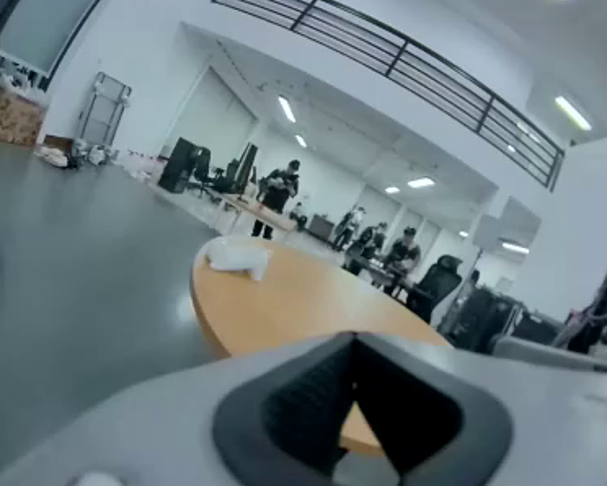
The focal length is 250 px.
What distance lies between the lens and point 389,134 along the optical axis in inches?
124.72

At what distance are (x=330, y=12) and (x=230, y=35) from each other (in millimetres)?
1287

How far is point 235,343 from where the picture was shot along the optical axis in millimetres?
402

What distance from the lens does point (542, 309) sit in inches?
71.08

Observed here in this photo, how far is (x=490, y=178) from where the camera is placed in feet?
7.694

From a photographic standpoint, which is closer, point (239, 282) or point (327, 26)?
point (239, 282)

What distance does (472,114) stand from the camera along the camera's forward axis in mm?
2313

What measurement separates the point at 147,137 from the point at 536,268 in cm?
546.3

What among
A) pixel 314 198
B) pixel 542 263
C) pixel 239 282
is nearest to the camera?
pixel 239 282

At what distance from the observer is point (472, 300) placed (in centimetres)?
232.9

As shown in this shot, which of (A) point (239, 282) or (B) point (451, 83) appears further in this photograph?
(B) point (451, 83)

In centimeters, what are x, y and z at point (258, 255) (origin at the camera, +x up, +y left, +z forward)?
(-3.2, 11.4, 63.1)

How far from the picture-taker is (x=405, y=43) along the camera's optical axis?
7.310ft

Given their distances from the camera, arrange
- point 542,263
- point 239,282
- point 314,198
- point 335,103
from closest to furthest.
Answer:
point 239,282 < point 542,263 < point 335,103 < point 314,198

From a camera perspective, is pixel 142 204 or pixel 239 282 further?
pixel 142 204

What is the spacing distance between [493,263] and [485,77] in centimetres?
303.6

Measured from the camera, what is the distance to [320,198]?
5.125 m

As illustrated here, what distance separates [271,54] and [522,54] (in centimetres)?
338.6

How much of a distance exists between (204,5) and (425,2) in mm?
2999

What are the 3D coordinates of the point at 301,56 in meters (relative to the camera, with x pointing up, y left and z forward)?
(2.135, 0.089, 2.366)

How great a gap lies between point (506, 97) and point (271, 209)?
3.681 meters

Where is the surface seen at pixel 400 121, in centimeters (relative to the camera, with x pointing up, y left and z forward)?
(134.4, -105.5, 236.7)

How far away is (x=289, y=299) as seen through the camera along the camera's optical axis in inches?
25.44
